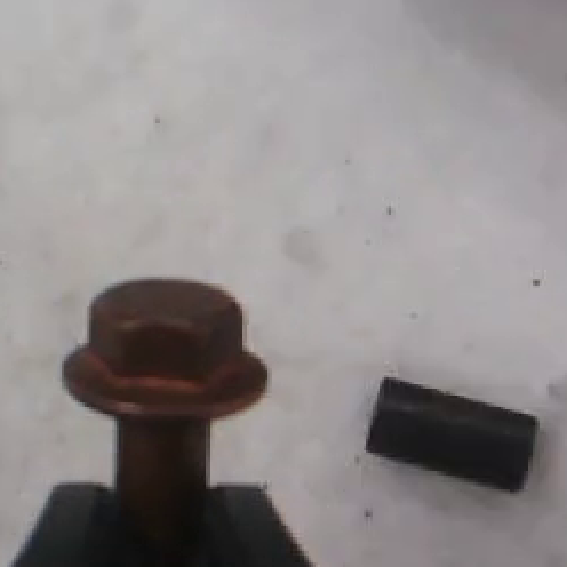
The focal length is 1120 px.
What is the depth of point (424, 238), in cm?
26.5
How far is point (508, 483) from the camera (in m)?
0.241
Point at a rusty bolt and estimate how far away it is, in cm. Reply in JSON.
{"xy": [163, 360], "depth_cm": 10.7}
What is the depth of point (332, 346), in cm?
26.4
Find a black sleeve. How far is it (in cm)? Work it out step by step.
Location: (453, 435)
Opposite edges: (374, 414), (531, 456)
Span in the image = sqrt((531 - 374)^2 + (456 - 414)^2) = 163 px
True span ≈ 3.3 cm
Distance from the camera = focal length * true span / span in the image = 1120 * 3.3 / 163 = 22.7 cm
